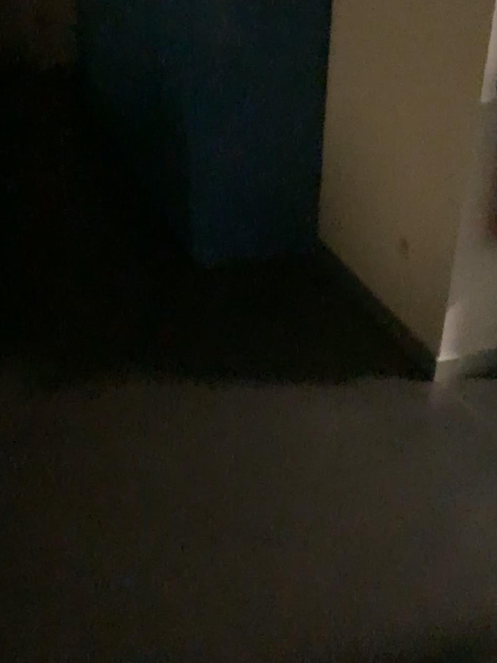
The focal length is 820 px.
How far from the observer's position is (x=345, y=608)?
176 cm

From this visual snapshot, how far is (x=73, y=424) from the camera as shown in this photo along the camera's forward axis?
2311 mm

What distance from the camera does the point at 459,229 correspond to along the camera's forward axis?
7.58ft

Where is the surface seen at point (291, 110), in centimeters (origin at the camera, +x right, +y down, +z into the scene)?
(15, -79, 295)

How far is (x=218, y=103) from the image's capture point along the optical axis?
2.83 m

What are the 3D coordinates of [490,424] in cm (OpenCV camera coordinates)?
(68, 26, 231)

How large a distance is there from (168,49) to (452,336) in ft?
4.75

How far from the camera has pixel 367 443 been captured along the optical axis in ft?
7.36

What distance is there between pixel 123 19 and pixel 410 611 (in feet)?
8.62

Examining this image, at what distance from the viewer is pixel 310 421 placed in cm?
233

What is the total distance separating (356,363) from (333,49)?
1097 millimetres

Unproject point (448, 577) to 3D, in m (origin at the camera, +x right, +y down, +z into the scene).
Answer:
(0.45, 0.55, 1.83)

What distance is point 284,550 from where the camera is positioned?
190 centimetres

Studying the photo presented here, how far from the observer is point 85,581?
182 centimetres

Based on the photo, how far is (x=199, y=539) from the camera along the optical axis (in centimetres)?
194

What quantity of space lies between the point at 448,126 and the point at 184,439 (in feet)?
3.67
